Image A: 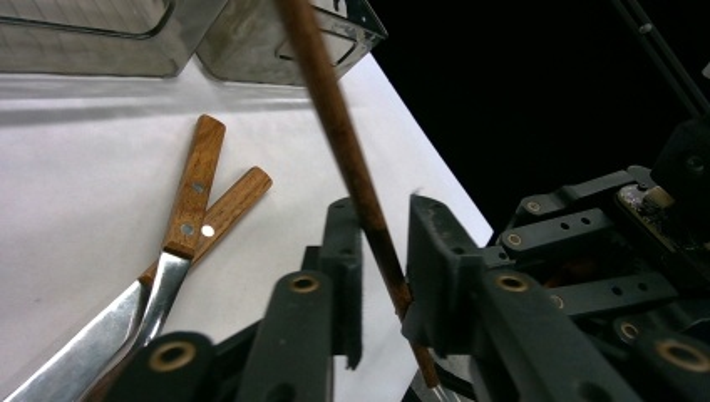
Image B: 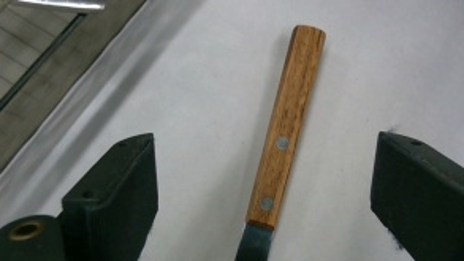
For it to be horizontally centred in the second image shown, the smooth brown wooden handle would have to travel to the left.
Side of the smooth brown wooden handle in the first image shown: left.
